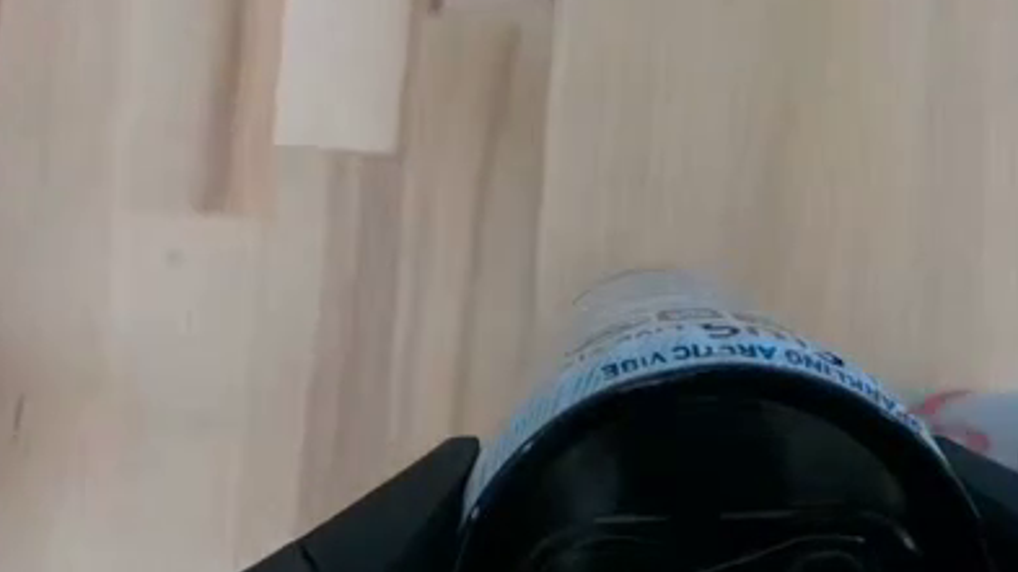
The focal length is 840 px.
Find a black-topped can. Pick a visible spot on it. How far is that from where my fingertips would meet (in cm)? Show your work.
Where the fingertips would meet: pixel (709, 469), depth: about 10.9 cm
Black-topped can: pixel (716, 568), depth: about 8.0 cm
Ahead = object depth - fingertip depth = 8.0 - 10.9 = -2.9 cm
Right of the fingertips: about -0.2 cm
Down from the fingertips: about 0.5 cm
Straight-line distance = sqrt(ahead^2 + right^2 + down^2) = sqrt((-2.9)^2 + (-0.2)^2 + 0.5^2) = 2.9 cm
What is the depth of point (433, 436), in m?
0.287
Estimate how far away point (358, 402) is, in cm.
28.5
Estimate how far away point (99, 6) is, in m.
0.284
